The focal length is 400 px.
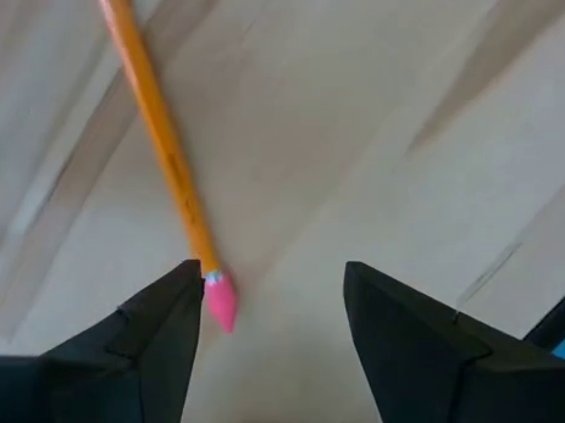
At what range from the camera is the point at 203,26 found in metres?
0.128

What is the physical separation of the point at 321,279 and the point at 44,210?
0.116 metres

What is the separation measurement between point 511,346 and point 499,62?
129 millimetres

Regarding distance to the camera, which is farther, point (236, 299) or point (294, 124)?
point (236, 299)

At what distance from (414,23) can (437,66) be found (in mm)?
19

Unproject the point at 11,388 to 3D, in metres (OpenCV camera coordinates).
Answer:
(-0.024, 0.015, 0.032)

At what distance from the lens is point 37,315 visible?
0.498ft

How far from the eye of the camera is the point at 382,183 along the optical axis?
0.166 metres

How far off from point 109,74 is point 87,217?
0.053 m

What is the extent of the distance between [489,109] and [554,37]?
3.3cm

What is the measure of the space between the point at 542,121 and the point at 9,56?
20.1cm

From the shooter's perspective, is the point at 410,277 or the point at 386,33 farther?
the point at 410,277

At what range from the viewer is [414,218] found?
0.177 meters

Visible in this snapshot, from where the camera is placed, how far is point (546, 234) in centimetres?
19.8

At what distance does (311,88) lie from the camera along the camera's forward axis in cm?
14.4

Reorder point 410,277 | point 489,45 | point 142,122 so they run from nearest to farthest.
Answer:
point 142,122, point 489,45, point 410,277

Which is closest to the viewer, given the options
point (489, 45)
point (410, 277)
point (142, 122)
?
point (142, 122)

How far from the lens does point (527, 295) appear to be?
21.2 centimetres

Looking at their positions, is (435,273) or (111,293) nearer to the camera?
(111,293)

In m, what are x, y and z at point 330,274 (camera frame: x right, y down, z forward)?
(0.020, 0.028, 0.178)

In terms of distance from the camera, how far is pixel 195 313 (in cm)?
9.3

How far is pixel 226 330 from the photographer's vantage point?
17.5 centimetres

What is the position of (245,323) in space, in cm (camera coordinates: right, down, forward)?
(-1.7, 5.1, 17.8)
